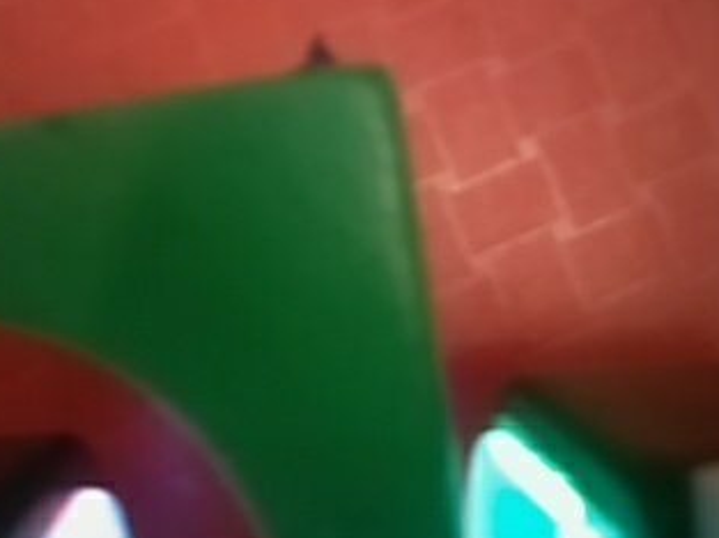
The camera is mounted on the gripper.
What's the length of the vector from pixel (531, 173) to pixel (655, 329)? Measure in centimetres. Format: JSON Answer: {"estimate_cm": 1.9}
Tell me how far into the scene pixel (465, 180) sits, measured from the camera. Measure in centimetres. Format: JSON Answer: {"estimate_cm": 7.2}
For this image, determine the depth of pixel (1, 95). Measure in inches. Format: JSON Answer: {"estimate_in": 2.6}
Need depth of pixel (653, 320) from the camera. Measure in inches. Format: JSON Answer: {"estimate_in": 2.9}
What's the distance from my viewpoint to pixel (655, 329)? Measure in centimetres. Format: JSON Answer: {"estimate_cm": 7.5}
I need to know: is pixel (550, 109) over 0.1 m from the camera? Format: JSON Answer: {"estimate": false}
